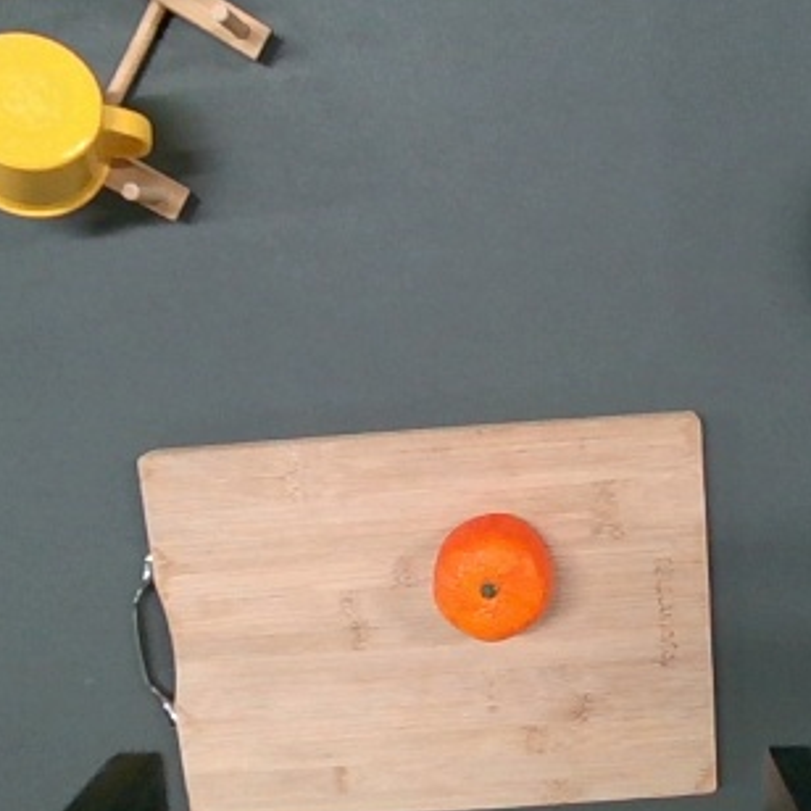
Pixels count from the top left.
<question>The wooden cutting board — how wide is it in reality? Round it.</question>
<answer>0.32 m</answer>
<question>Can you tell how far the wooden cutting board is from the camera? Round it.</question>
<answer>0.62 m</answer>
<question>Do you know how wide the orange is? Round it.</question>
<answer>0.07 m</answer>
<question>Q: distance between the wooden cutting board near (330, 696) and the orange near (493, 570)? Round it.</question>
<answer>0.15 m</answer>
